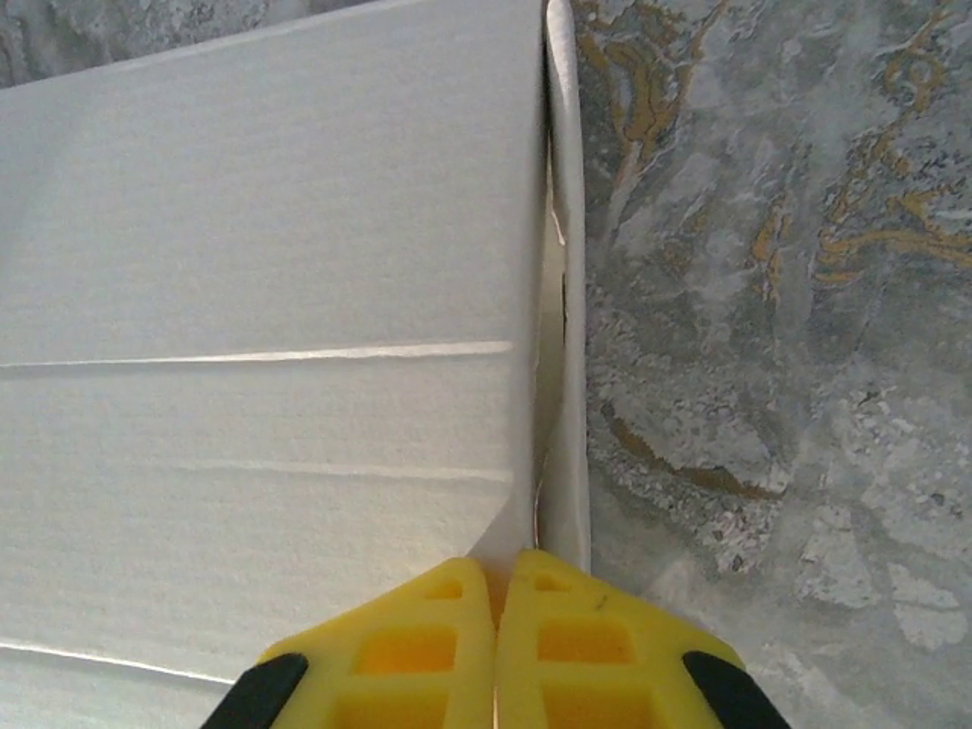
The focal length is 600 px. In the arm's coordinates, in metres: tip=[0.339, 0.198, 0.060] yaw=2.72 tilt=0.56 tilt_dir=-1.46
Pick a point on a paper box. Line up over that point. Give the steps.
Paper box: pixel (278, 325)
Spot straight below the gripper: (539, 541)
Offset right in the picture ≈ -0.055 m
Offset up in the picture ≈ 0.047 m
Picture right, in the arm's axes = (cos(yaw), sin(yaw)) = (cos(2.72), sin(2.72)) = (-0.912, 0.409)
Picture up, in the arm's axes = (-sin(yaw), cos(yaw)) = (-0.409, -0.912)
Move = offset right * picture right + offset up * picture up = -0.055 * (-0.912, 0.409) + 0.047 * (-0.409, -0.912) = (0.031, -0.065) m
Target = tip + move = (0.339, 0.198) + (0.031, -0.065) = (0.370, 0.133) m
Length of the move = sqrt(0.031^2 + (-0.065)^2) = 0.072 m
Lined up already (within 0.02 m)? 0.072 >= 0.02, so no
